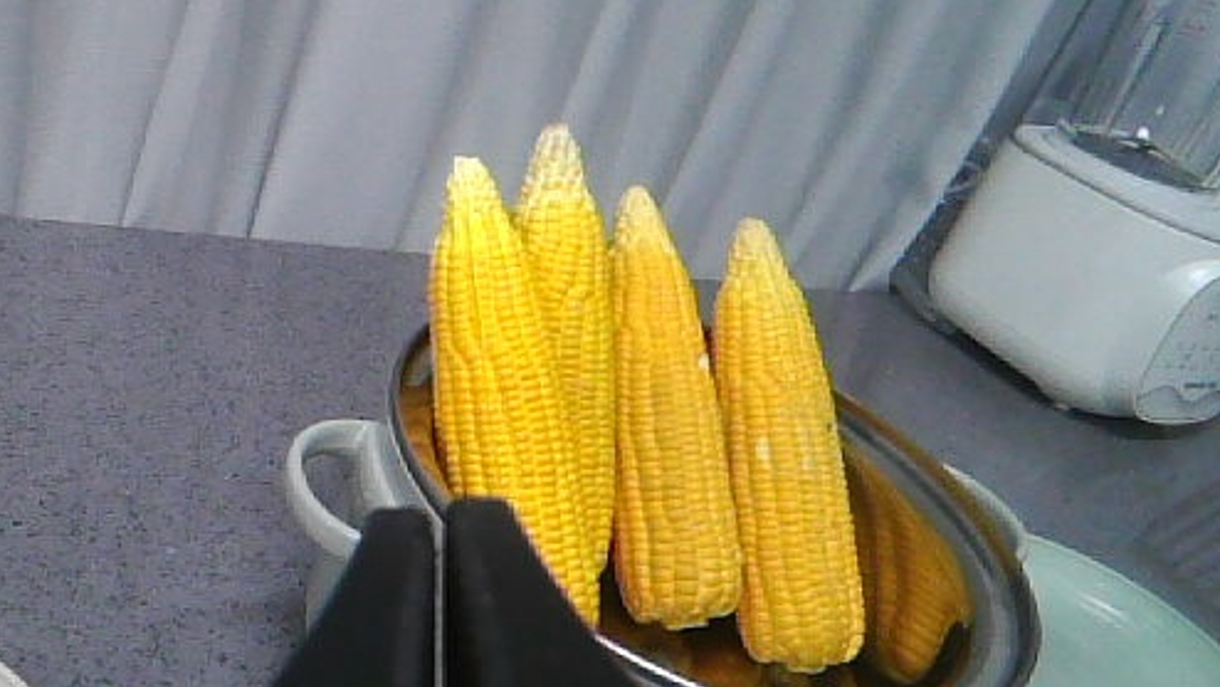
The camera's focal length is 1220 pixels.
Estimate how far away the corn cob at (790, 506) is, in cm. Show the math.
Real size ≈ 18.0 cm
Edges: (765, 224), (806, 672)
Apparent size = sqrt((806 - 765)^2 + (672 - 224)^2) = 450 px
Depth = focal length * real size / apparent size = 1220 * 18.0 / 450 = 48.8 cm
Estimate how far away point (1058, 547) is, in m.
0.69
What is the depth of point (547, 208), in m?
0.48
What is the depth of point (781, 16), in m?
0.85
